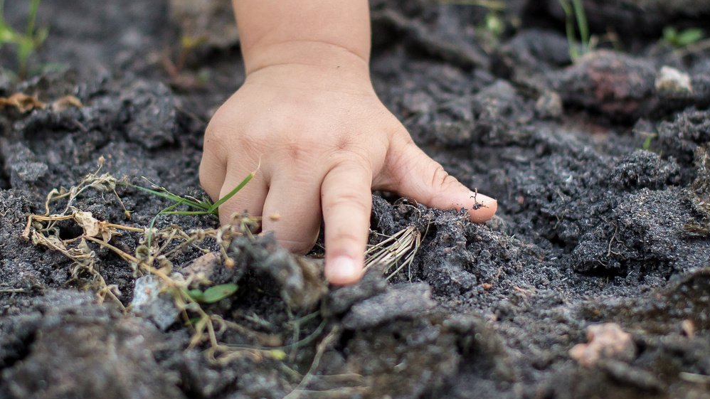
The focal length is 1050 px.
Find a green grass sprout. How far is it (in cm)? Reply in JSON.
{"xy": [192, 200], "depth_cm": 34.2}
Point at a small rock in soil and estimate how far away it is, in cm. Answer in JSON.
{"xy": [608, 84], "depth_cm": 39.0}
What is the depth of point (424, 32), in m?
0.427
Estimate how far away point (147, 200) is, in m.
0.349
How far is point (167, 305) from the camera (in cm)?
30.1
